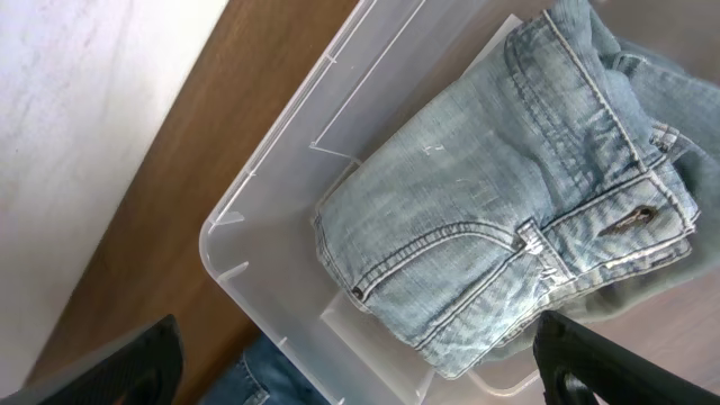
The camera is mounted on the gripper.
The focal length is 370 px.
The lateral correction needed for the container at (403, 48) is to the right.
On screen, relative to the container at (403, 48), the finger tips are lower.
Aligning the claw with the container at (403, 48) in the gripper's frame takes 3.3 centimeters to the right and 5.6 centimeters up.
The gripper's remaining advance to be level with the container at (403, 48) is 22.4 centimeters.
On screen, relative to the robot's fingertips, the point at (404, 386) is lower.
